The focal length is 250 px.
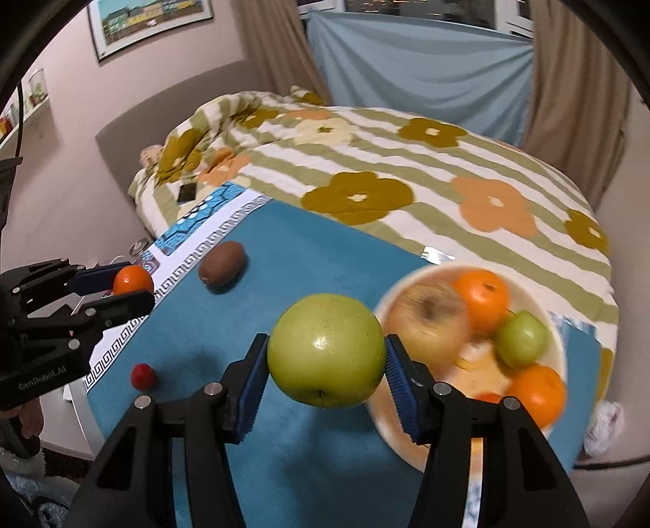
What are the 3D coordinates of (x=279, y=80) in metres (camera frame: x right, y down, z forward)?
(-0.316, -1.360, 1.302)

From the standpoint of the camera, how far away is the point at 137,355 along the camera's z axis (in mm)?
240

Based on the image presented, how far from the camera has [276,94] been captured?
1262mm

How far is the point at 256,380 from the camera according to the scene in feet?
0.289

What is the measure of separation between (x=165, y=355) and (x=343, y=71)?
1.662 m

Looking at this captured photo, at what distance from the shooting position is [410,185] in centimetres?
63.8

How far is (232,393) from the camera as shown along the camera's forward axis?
0.076m

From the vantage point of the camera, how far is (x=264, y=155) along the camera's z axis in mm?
889

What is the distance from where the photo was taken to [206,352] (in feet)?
0.777

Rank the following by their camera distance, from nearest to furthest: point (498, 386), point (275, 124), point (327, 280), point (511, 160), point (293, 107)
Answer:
point (498, 386)
point (327, 280)
point (511, 160)
point (275, 124)
point (293, 107)

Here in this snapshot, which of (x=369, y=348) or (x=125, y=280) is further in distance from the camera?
(x=125, y=280)

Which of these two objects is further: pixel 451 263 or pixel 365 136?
pixel 365 136

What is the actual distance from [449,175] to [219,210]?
65.6 cm

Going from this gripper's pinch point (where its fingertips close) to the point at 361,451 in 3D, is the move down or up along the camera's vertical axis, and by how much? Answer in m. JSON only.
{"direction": "down", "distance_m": 0.106}

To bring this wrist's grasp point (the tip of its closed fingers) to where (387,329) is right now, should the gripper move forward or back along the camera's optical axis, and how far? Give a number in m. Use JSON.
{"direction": "forward", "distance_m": 0.047}

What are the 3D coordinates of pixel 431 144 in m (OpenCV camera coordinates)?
(0.398, -0.500, 0.781)

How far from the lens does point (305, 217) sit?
1.130 feet

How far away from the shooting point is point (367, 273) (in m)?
0.274

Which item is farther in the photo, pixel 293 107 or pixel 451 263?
pixel 293 107

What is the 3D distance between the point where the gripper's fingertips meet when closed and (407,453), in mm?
102

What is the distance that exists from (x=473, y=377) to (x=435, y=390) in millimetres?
157

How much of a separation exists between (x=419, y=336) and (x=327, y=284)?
0.438 feet

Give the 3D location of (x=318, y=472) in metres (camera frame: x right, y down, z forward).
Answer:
(-0.006, 0.160, 0.160)

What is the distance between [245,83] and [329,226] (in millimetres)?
1551

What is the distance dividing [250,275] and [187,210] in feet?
1.968

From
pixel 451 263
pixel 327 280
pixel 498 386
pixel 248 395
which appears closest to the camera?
pixel 248 395

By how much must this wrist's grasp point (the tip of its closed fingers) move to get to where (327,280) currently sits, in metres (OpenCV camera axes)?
(0.001, -0.034, 0.145)
